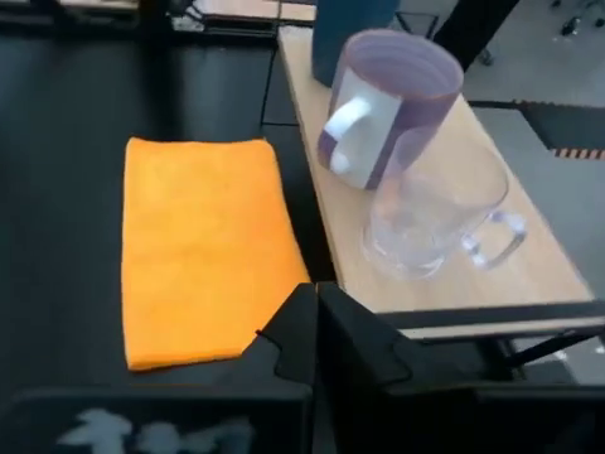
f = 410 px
From the camera, pixel [250, 212] is more distant than pixel [182, 320] by 3.9 inches.
Between pixel [183, 168] and pixel [271, 120], the greater distance from the camera belongs to pixel [271, 120].
Pixel [126, 150] is at a depth of 20.1 inches.
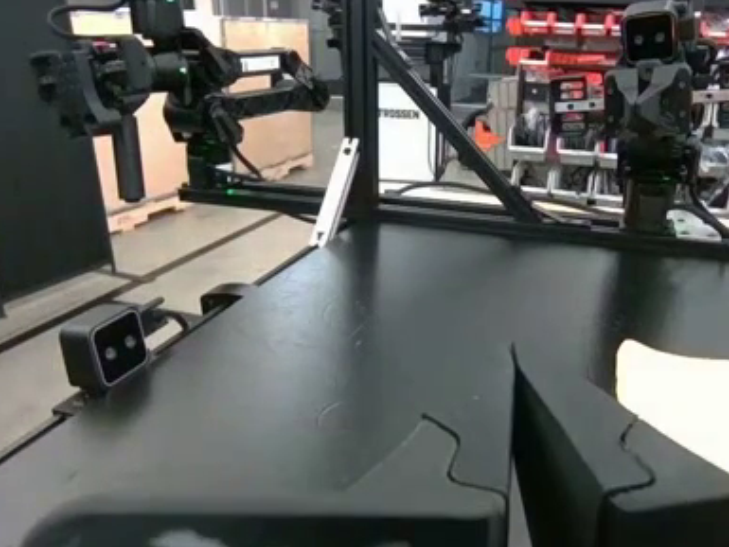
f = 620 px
From the camera, pixel [247, 264] is more distant than pixel [648, 262] by 94.5 inches.
Between pixel [19, 10] and pixel [180, 277], the greater distance from the camera belongs to pixel [180, 277].
Pixel [76, 220] is at a depth of 107.5 inches.
